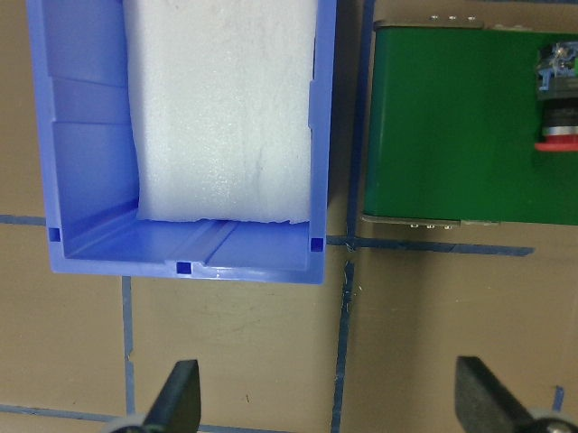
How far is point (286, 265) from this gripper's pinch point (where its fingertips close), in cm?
14.8

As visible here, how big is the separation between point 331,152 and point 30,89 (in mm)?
311

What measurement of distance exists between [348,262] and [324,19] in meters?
0.248

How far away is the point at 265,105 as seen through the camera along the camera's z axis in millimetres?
380

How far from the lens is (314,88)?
0.889 ft

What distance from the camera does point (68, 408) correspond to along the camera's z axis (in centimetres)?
49.9

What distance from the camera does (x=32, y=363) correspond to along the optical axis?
1.603 ft

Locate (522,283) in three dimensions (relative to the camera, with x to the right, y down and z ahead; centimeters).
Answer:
(23.8, 6.8, 43.1)

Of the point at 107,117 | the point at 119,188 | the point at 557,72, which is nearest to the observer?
the point at 557,72

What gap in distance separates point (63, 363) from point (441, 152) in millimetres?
470

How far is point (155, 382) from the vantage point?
1.585 ft

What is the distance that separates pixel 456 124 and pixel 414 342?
0.240 meters

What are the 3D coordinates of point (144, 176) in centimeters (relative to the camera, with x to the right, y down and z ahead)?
(-14.0, -4.0, 39.9)

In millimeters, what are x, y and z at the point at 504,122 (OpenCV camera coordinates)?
(169, -76, 332)

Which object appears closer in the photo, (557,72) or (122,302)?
(557,72)

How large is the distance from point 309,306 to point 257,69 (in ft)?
0.805

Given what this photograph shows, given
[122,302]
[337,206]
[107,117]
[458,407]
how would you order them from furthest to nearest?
[122,302] > [337,206] > [107,117] > [458,407]

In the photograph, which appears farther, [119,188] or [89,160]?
[119,188]

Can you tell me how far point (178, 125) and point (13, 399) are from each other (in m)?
0.398

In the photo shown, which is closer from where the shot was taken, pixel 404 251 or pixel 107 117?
pixel 107 117

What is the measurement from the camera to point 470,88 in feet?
1.077

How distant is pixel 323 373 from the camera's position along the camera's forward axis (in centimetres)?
46.7

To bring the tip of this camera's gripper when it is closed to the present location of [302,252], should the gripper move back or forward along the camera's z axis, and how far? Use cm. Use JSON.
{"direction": "forward", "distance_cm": 17.2}

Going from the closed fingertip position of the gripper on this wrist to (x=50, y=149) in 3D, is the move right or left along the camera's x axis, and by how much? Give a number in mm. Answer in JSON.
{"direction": "left", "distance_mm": 182}

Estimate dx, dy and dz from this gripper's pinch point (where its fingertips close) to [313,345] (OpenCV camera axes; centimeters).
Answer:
(1.2, 8.3, 30.1)

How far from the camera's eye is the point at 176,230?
1.255 feet

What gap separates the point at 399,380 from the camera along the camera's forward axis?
463 millimetres
